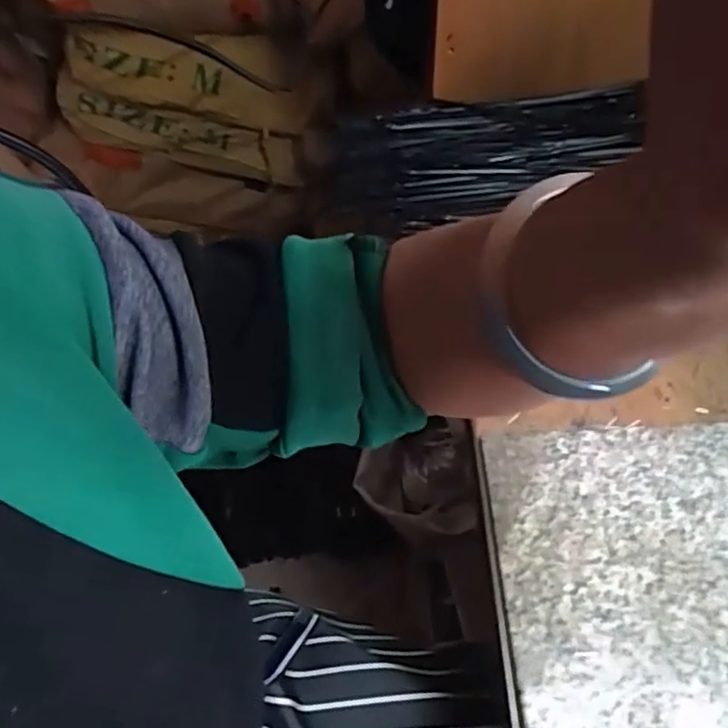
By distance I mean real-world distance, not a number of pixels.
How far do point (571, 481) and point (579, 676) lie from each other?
0.122 meters

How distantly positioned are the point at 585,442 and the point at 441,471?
1.372 ft

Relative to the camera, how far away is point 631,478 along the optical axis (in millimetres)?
434

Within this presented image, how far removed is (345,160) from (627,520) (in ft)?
1.267

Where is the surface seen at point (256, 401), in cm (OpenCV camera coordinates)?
(-4.8, 1.7, 28.7)

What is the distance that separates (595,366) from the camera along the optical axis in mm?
189

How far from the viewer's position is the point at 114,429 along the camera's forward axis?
0.234 metres

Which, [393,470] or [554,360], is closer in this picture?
[554,360]

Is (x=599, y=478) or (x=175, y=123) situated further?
(x=175, y=123)

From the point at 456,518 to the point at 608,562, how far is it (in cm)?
47.7

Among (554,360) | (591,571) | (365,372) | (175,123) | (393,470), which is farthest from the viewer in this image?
(175,123)

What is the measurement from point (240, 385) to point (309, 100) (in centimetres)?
94.8

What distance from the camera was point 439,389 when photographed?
0.282 m

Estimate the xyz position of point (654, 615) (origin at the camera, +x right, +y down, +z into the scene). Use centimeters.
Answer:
(17.4, 15.0, 38.2)

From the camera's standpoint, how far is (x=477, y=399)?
0.277m

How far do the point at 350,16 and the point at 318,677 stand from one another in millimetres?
807

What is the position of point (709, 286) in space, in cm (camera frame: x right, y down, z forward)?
(6.8, -1.5, 12.6)

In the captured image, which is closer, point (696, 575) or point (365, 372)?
point (365, 372)

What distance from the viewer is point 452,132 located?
60.1cm

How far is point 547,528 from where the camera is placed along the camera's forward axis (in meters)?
0.415

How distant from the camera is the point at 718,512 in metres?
0.418

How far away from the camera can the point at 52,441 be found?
0.717 feet

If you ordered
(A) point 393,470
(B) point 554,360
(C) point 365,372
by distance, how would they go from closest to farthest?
1. (B) point 554,360
2. (C) point 365,372
3. (A) point 393,470
